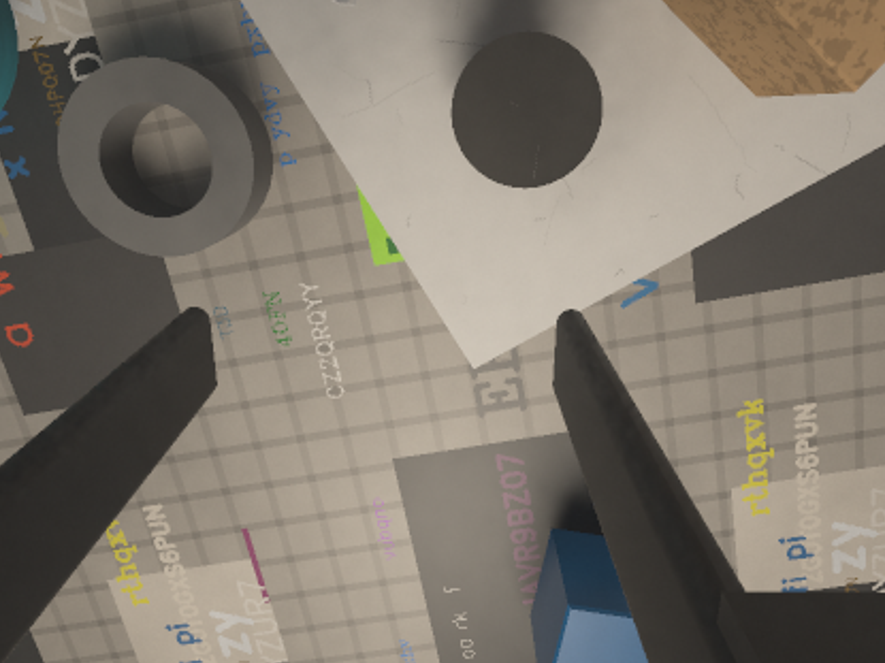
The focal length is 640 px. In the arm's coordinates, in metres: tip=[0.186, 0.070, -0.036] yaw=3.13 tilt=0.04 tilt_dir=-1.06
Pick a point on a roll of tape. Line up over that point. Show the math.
Roll of tape: at (114, 171)
Going straight down, the gripper lands at: (407, 279)
Gap right in the image ≈ -0.084 m
Gap up in the image ≈ 0.035 m
Image right, in the arm's axes = (cos(yaw), sin(yaw)) = (cos(3.13), sin(3.13)) = (-1.000, 0.012)
Image up, in the arm's axes = (-sin(yaw), cos(yaw)) = (-0.012, -1.000)
Move = gap right * image right + gap up * image up = -0.084 * (-1.000, 0.012) + 0.035 * (-0.012, -1.000) = (0.084, -0.036) m
New position = tip + move = (0.186, 0.070) + (0.084, -0.036) = (0.270, 0.034) m
Distance to move = sqrt(0.084^2 + (-0.036)^2) = 0.091 m
Lined up to begin with (within 0.02 m)? 0.091 >= 0.02, so no
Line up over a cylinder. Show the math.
Cylinder: at (527, 109)
Going straight down, the gripper lands at: (407, 279)
Gap right in the image ≈ 0.030 m
Gap up in the image ≈ 0.053 m
Image right, in the arm's axes = (cos(yaw), sin(yaw)) = (cos(3.13), sin(3.13)) = (-1.000, 0.012)
Image up, in the arm's axes = (-sin(yaw), cos(yaw)) = (-0.012, -1.000)
Move = gap right * image right + gap up * image up = 0.030 * (-1.000, 0.012) + 0.053 * (-0.012, -1.000) = (-0.031, -0.053) m
New position = tip + move = (0.186, 0.070) + (-0.031, -0.053) = (0.155, 0.017) m
Distance to move = sqrt((-0.031)^2 + (-0.053)^2) = 0.061 m
Lined up to begin with (within 0.02 m)? 0.061 >= 0.02, so no
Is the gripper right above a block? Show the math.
Block: at (585, 625)
Going straight down, the gripper lands at: (407, 279)
Gap right in the image ≈ 0.056 m
Gap up in the image ≈ -0.098 m
Image right, in the arm's axes = (cos(yaw), sin(yaw)) = (cos(3.13), sin(3.13)) = (-1.000, 0.012)
Image up, in the arm's axes = (-sin(yaw), cos(yaw)) = (-0.012, -1.000)
Move = gap right * image right + gap up * image up = 0.056 * (-1.000, 0.012) + (-0.098) * (-0.012, -1.000) = (-0.055, 0.099) m
New position = tip + move = (0.186, 0.070) + (-0.055, 0.099) = (0.131, 0.169) m
Distance to move = sqrt((-0.055)^2 + 0.099^2) = 0.113 m
Lined up (within 0.02 m)? 0.113 >= 0.02, so no
